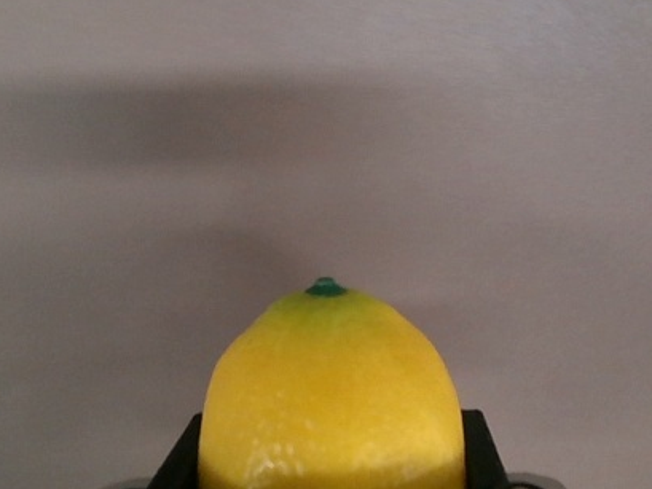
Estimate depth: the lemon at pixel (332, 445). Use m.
Roughly 0.116 m.
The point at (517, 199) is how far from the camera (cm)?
Roughly 20.7 cm.
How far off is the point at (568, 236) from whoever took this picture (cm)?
That's 21.0 cm.
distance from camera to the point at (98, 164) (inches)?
I'd say 8.3 in.
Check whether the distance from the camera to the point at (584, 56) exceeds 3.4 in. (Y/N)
Y
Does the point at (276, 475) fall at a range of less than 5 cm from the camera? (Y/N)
N
